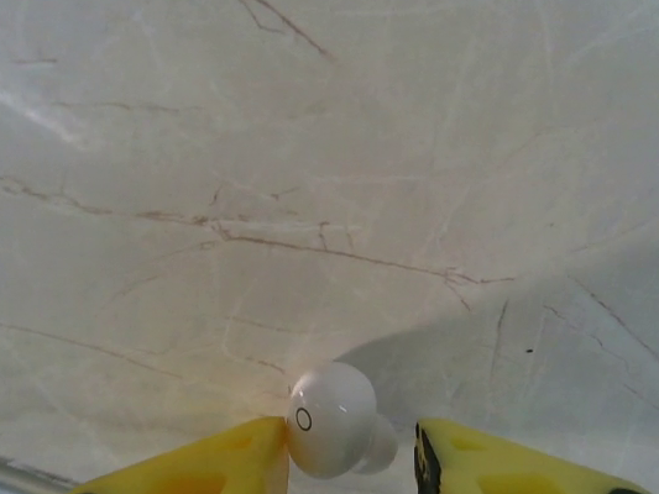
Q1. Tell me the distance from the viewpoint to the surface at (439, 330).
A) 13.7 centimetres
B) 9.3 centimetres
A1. B) 9.3 centimetres

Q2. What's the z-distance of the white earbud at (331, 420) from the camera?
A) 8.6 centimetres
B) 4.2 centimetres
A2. A) 8.6 centimetres

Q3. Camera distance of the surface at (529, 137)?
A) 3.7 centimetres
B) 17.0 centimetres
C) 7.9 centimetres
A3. C) 7.9 centimetres

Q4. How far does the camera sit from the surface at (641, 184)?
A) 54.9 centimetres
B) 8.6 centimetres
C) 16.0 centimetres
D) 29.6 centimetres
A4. B) 8.6 centimetres

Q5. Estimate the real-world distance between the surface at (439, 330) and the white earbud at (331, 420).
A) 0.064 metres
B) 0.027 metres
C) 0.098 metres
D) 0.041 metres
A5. B) 0.027 metres

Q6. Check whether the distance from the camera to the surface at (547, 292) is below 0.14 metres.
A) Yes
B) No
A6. A) Yes

